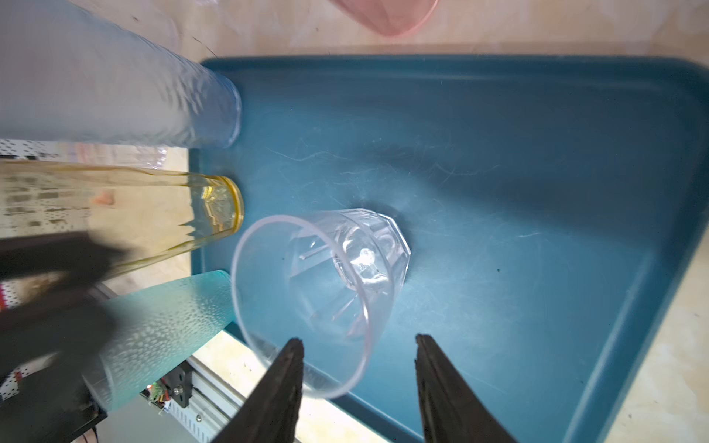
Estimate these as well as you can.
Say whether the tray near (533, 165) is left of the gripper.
No.

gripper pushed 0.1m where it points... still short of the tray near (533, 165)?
No.

